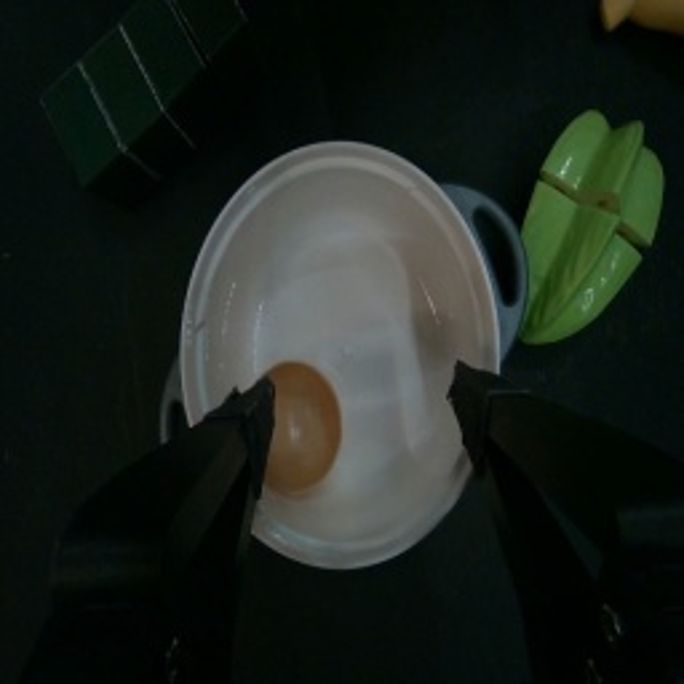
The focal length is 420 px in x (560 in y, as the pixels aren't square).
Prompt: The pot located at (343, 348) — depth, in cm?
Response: 19.7 cm

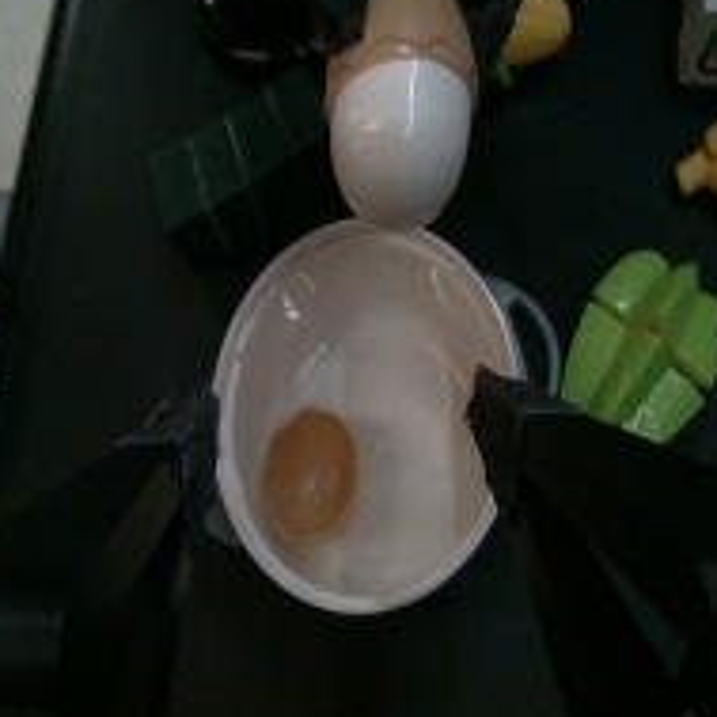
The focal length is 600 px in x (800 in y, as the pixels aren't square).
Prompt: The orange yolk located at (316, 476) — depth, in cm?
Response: 22.8 cm

